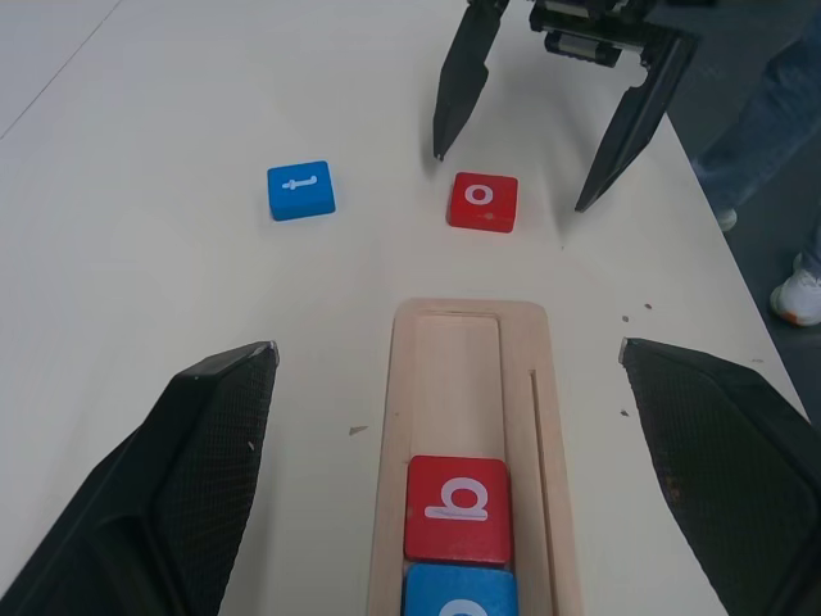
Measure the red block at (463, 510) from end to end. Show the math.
Actual size ≈ 2.9 cm
Opposite edges: (407, 507), (510, 513)
Size in pixels = √((510 - 407)² + (513 - 507)²) = 103 px
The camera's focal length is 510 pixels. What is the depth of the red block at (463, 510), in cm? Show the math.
Depth = focal length × actual size / size in pixels = 510 × 2.9 / 103 = 14.4 cm
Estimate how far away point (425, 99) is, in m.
0.282
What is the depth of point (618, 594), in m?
0.132
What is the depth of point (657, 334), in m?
0.185
